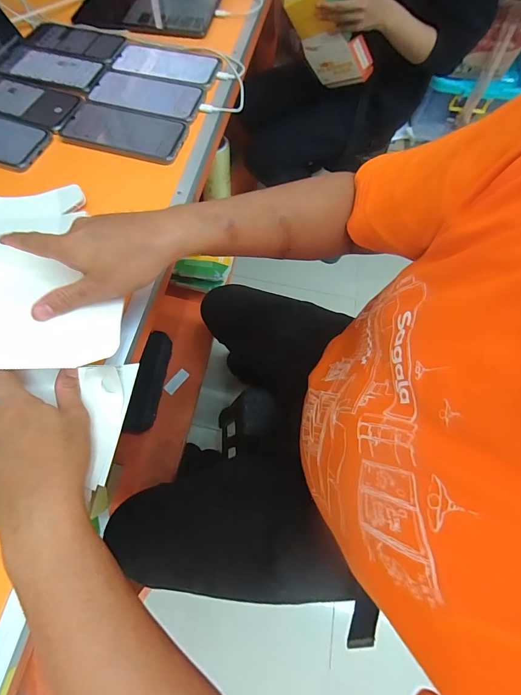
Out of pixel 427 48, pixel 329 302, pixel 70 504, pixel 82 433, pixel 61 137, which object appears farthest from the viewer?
pixel 329 302

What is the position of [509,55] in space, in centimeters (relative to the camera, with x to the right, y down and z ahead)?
(91.0, -108.7, 125.5)

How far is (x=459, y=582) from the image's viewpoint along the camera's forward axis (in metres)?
0.205

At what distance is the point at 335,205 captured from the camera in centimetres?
34.4

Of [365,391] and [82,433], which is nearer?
[82,433]

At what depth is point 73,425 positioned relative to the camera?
0.261m

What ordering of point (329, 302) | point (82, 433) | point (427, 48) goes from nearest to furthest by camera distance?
1. point (82, 433)
2. point (427, 48)
3. point (329, 302)

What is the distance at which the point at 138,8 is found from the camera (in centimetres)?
58.2

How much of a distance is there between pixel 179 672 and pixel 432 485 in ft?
0.644

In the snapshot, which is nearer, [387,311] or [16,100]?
[387,311]

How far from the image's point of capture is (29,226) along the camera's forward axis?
0.378 meters

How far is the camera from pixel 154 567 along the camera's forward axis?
0.529 m

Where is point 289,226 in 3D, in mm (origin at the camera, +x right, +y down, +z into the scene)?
(26, -118, 321)

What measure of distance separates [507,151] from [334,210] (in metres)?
0.147

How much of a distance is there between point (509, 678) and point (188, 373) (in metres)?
0.885

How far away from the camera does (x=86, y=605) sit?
0.687ft

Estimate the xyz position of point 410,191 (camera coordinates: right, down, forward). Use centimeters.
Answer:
(12.6, -13.5, 29.3)

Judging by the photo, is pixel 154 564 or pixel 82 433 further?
pixel 154 564

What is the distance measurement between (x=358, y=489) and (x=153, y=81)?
0.613 m

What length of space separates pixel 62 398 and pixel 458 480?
0.290 metres

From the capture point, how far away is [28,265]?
30.1 cm

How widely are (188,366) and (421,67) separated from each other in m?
1.004

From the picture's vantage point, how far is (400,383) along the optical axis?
0.295 m
